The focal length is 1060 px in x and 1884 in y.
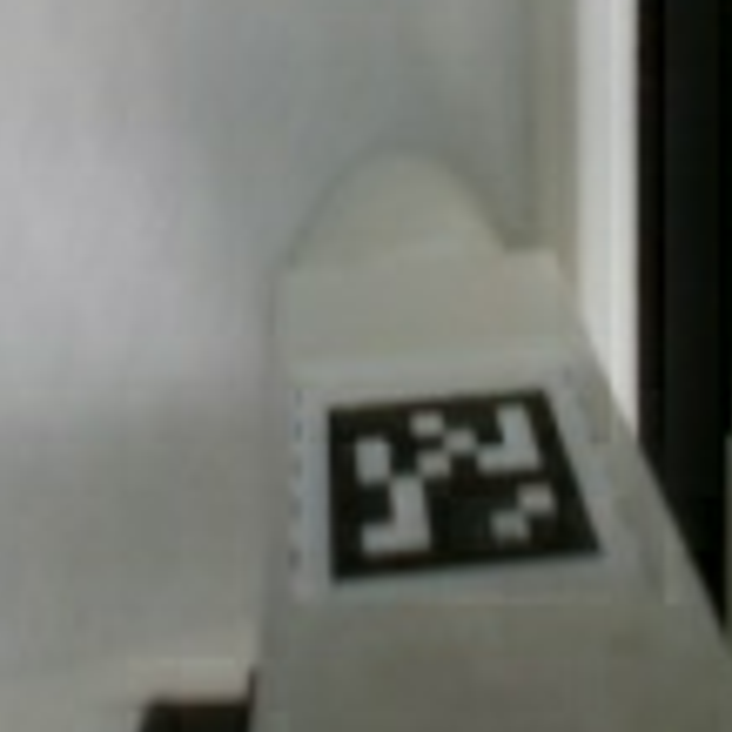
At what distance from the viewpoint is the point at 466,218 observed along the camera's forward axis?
0.14m

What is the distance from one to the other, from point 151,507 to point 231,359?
0.02 m

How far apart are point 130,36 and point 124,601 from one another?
4.5 centimetres

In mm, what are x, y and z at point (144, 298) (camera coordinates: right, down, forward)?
(-30, -5, 144)

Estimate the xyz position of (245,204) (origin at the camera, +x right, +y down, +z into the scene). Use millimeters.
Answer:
(-16, -12, 142)

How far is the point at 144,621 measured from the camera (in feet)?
0.50

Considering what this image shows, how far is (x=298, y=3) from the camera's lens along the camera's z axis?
138 millimetres

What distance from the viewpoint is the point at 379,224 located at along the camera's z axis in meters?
0.13

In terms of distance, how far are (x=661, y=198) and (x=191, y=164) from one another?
0.214 ft

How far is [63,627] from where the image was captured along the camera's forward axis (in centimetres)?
15.2

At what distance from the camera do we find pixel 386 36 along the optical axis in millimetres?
139

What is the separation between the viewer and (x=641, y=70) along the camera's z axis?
144 millimetres

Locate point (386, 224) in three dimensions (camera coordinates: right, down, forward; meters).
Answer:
(0.003, -0.010, 0.134)

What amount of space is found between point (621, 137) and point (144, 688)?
0.07 metres

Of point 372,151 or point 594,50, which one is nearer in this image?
point 594,50

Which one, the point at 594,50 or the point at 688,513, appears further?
the point at 688,513

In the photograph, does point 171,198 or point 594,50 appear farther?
point 171,198

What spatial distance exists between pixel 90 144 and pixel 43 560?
3.4 centimetres

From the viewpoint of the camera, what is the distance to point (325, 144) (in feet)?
0.47

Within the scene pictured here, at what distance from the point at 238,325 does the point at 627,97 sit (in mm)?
57

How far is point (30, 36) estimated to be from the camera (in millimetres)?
136
